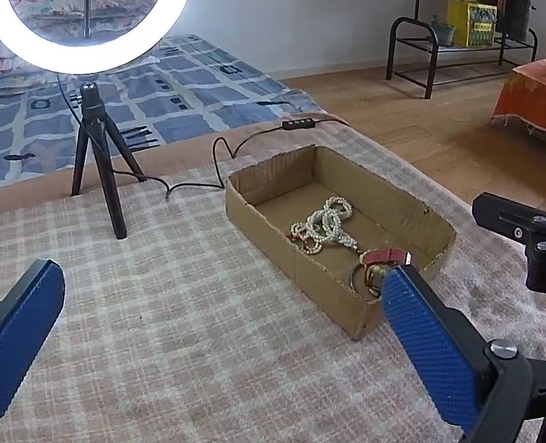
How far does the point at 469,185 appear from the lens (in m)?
1.200

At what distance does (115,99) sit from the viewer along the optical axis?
908mm

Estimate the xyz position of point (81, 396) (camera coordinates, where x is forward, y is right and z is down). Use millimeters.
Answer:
(299, -167, 172)

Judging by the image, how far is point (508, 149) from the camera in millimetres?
1424

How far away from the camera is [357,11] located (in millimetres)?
1938

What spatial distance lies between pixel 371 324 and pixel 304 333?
68 mm

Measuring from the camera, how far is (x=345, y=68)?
214.0 cm

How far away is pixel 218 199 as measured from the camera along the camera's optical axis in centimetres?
55.2

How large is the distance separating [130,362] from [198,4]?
1645mm

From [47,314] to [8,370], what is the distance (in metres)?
0.025

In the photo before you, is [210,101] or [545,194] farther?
[545,194]

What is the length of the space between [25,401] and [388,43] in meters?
2.492

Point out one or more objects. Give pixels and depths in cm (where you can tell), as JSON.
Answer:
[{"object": "pink plaid blanket", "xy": [156, 354], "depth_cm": 34.7}, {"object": "red watch strap", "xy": [390, 256], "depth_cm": 38.1}, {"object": "white pearl necklace", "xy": [321, 227]}, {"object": "clothes rack", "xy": [431, 64], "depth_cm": 172.9}, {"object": "open cardboard box", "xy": [268, 221]}]

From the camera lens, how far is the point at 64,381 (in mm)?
307

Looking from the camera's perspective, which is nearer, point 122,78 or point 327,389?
point 327,389

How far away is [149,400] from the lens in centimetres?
30.7

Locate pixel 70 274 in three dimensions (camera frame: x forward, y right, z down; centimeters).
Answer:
(41.7, -24.1, 7.2)

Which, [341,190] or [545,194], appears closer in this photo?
[341,190]
